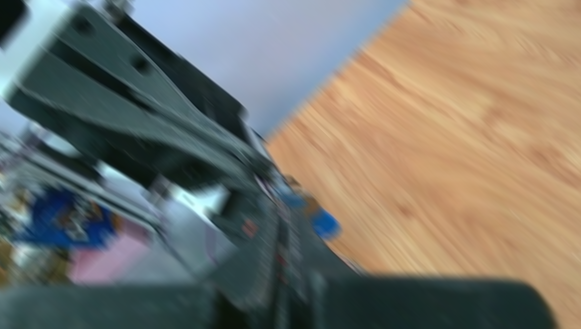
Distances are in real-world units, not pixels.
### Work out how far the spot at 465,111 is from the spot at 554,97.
Estimated: 10.2 centimeters.

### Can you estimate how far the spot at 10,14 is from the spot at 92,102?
Estimated: 6.1 centimeters.

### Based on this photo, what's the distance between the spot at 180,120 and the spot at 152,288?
Around 13.8 centimeters, point to point.

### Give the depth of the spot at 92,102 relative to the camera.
Roughly 17.1 centimeters.

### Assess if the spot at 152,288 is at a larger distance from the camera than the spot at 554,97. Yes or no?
no

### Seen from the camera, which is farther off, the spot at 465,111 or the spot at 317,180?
The spot at 317,180 lies farther out.

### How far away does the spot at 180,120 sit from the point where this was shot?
The camera is 16.3 centimeters from the spot at 180,120.

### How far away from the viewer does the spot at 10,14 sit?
Roughly 17.7 centimeters.

